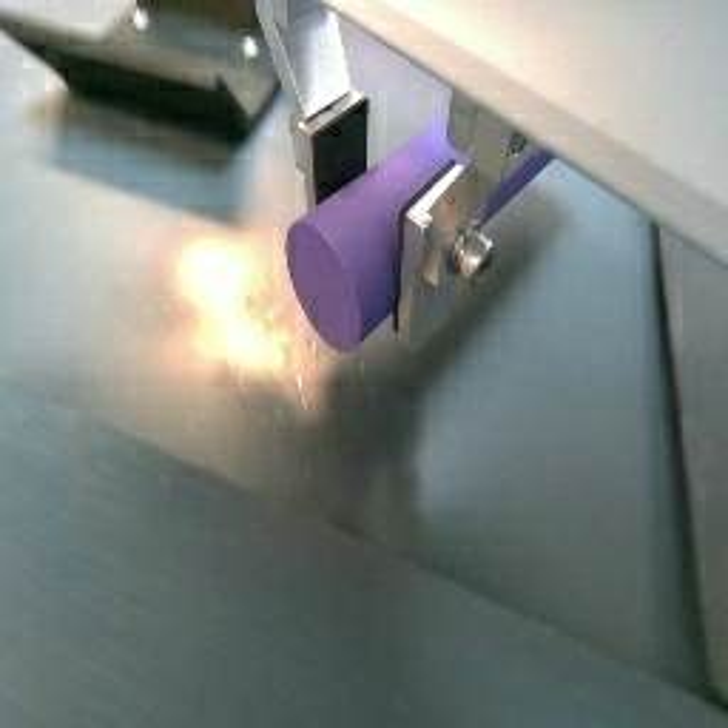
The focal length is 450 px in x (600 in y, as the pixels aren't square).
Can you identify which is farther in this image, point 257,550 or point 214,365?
point 214,365

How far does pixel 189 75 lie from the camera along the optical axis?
19.7cm

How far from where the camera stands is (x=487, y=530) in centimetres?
14.1

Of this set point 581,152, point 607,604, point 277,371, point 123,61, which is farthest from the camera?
point 123,61

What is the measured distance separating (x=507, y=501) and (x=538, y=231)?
110 mm

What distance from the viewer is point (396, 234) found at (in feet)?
0.427

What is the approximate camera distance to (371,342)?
175 millimetres

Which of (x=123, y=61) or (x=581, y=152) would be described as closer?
(x=581, y=152)

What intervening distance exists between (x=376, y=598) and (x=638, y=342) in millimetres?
141

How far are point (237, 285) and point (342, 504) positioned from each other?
8.6 cm

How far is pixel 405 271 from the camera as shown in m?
0.124

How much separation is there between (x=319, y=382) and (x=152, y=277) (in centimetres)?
8.3

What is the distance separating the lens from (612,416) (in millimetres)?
162

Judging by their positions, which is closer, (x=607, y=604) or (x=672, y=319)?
(x=607, y=604)

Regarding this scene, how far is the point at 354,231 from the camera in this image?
12.6 centimetres

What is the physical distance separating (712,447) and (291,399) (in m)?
0.139

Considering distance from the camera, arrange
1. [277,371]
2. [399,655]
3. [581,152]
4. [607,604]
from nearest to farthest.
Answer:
[581,152]
[399,655]
[607,604]
[277,371]

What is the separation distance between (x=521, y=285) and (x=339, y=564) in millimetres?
127

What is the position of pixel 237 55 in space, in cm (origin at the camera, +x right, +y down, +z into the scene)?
(-7.1, -14.0, 26.6)

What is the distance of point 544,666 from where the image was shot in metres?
0.102

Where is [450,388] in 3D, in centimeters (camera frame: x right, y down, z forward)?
(3.5, 0.7, 16.6)

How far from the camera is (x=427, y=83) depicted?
0.898 feet

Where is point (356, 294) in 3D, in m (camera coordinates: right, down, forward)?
(0.000, -0.014, 0.123)
